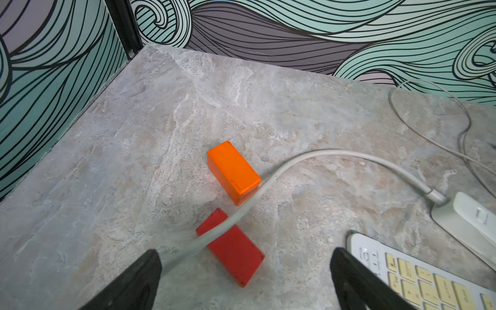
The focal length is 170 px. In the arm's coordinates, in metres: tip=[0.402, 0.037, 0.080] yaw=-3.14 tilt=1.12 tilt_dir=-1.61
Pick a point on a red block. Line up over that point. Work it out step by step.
Red block: at (236, 264)
Going straight down, the gripper lands at: (238, 271)
Error right in the image ~ -0.002 m
Error up in the image ~ 0.004 m
Image right, in the arm's axes = (cos(yaw), sin(yaw)) = (cos(-3.14), sin(-3.14)) = (-1.000, -0.002)
Image up, in the arm's axes = (-sin(yaw), cos(yaw)) = (0.002, -1.000)
Move = error right * image right + error up * image up = -0.002 * (-1.000, -0.002) + 0.004 * (0.002, -1.000) = (0.002, -0.004) m
Goal = tip + move = (0.402, 0.037) + (0.002, -0.004) = (0.404, 0.033) m
Length of the move = sqrt(0.002**2 + (-0.004)**2) = 0.004 m
Lined up already (within 0.02 m)? 0.004 < 0.02, so yes
